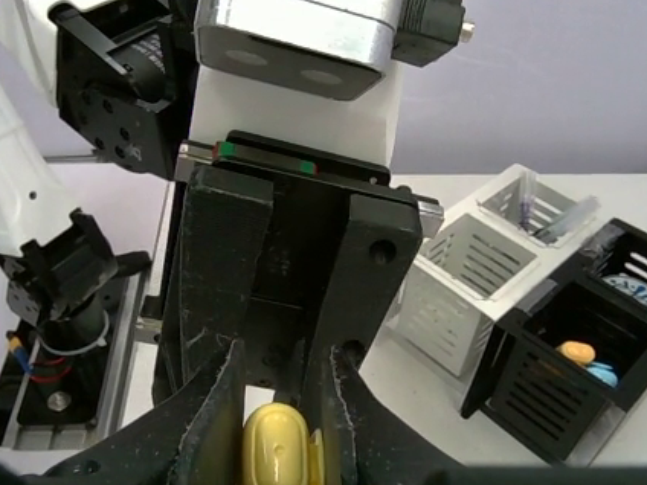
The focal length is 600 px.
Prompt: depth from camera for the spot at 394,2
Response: roughly 0.127 m

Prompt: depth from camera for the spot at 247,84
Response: roughly 0.166 m

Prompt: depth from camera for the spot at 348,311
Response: roughly 0.170 m

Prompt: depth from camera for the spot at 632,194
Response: roughly 0.791 m

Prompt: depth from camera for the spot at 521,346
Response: roughly 0.449 m

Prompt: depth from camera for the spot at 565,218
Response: roughly 0.535 m

